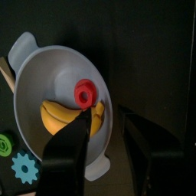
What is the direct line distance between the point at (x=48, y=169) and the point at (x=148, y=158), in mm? 61 mm.
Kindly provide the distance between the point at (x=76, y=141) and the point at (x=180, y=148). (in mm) 64 mm.
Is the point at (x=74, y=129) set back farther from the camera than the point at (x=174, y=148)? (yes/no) Yes.
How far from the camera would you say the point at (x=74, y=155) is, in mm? 71 mm.
